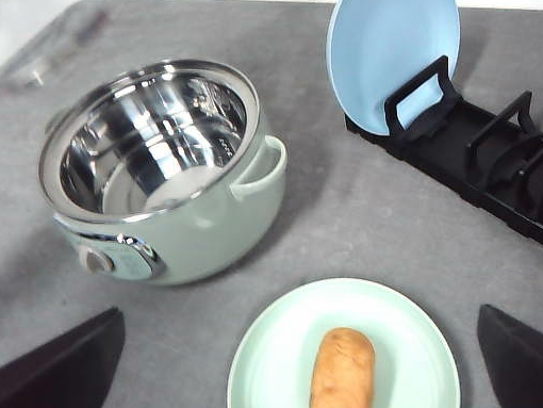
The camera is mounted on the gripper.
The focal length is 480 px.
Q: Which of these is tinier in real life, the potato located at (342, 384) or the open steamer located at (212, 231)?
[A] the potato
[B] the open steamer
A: A
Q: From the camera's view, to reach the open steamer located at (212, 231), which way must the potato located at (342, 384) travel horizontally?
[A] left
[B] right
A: A
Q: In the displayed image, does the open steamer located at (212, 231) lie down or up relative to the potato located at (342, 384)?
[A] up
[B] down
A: A
